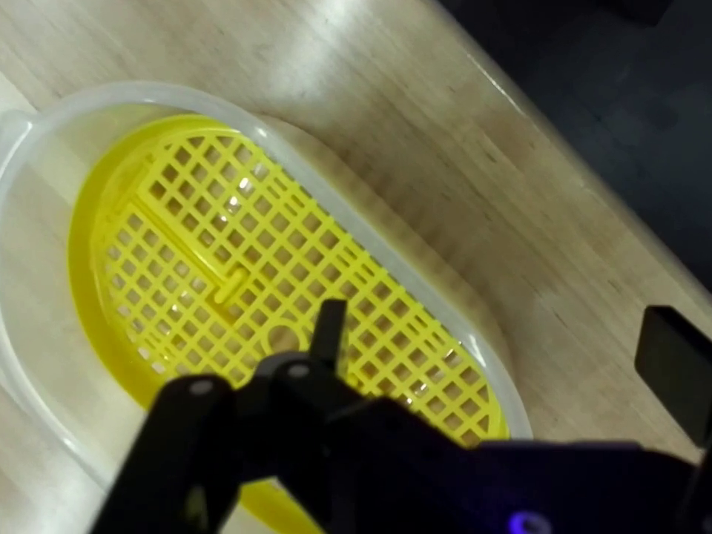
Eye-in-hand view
Question: Estimate the distance between the camera and the wooden table at x=575, y=311. Measure in m.
Answer: 0.235

Question: Where along the depth axis is the yellow perforated insert at x=278, y=253, counting from the camera in m?
Answer: 0.253

Question: So how far away from us is the point at x=278, y=245 in this picture in m?
Answer: 0.251

Question: How far off is the point at x=529, y=171 from whoever took this picture in m?
Answer: 0.228

